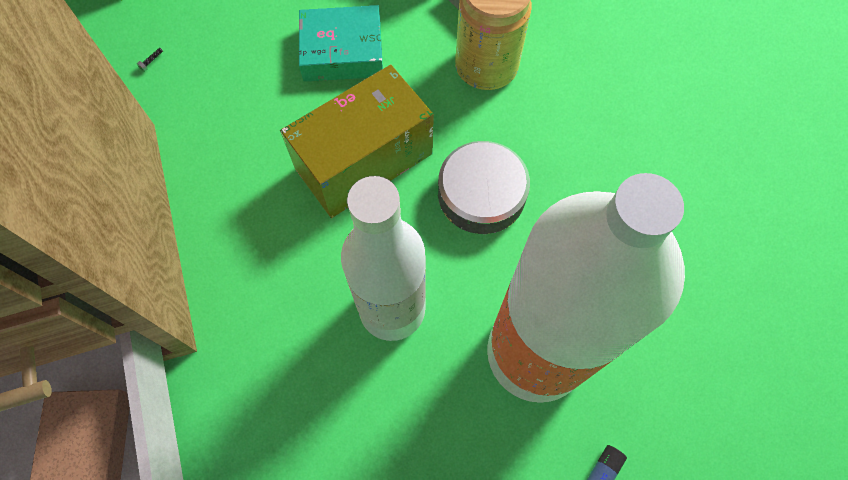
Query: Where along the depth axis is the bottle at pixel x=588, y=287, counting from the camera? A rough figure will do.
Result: In camera coordinates, the bottle at pixel x=588, y=287 has a depth of 33 centimeters.
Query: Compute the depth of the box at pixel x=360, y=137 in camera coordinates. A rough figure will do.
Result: The photo places the box at pixel x=360, y=137 at a depth of 57 centimeters.
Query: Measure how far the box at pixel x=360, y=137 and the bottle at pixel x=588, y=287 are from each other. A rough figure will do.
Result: Straight-line distance, the box at pixel x=360, y=137 to the bottle at pixel x=588, y=287: 30 centimeters.
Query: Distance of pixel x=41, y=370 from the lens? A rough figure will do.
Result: The z-distance from the camera to pixel x=41, y=370 is 55 centimeters.
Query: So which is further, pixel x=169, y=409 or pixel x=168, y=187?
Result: In terms of distance to the camera, between pixel x=169, y=409 and pixel x=168, y=187 the larger belongs to pixel x=168, y=187.
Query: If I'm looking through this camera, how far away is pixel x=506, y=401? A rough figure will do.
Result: Seen from the camera, pixel x=506, y=401 lies at a depth of 56 centimeters.
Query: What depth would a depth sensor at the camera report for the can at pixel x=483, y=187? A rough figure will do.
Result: Looking through the camera, the can at pixel x=483, y=187 is about 60 centimeters away.
